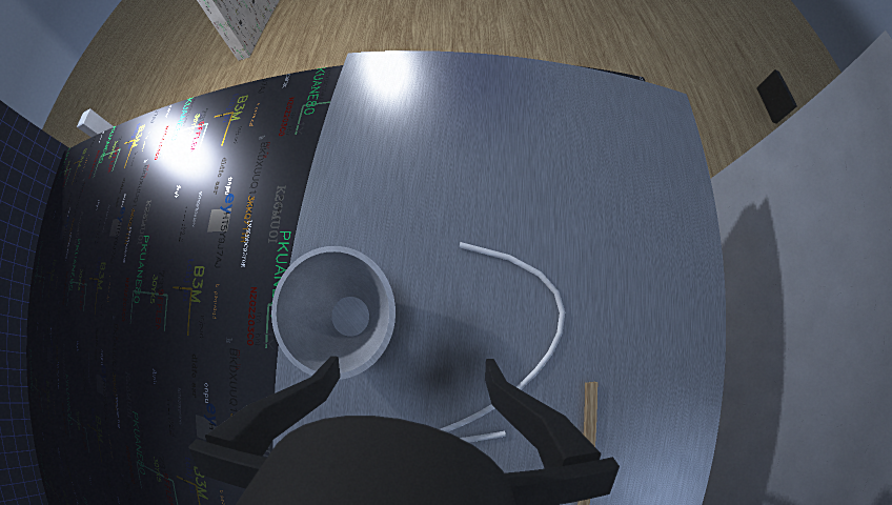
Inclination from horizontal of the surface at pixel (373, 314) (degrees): 53°
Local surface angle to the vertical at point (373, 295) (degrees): 32°
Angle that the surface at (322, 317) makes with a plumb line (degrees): 36°
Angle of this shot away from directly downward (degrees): 14°
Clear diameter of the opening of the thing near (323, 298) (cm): 7.9 centimetres
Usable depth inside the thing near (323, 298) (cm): 4.4 centimetres
